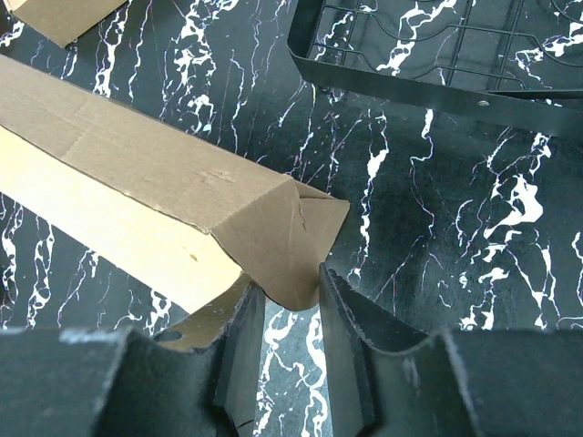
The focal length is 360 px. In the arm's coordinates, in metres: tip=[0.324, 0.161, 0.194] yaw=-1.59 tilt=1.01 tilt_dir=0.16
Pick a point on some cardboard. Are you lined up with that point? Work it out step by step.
Cardboard: at (183, 213)
Going straight down, the gripper lands at: (290, 268)
Error right in the image ≈ -0.024 m
Error up in the image ≈ 0.020 m
Image right, in the arm's axes = (cos(yaw), sin(yaw)) = (cos(-1.59), sin(-1.59)) = (-0.019, -1.000)
Image up, in the arm's axes = (-sin(yaw), cos(yaw)) = (1.000, -0.019)
Move = error right × image right + error up × image up = -0.024 × (-0.019, -1.000) + 0.020 × (1.000, -0.019) = (0.020, 0.024) m
Goal = tip + move = (0.324, 0.161) + (0.020, 0.024) = (0.344, 0.185) m
Distance to move = √(0.020² + 0.024²) = 0.031 m
Lined up (within 0.02 m)? 0.031 ≥ 0.02, so no
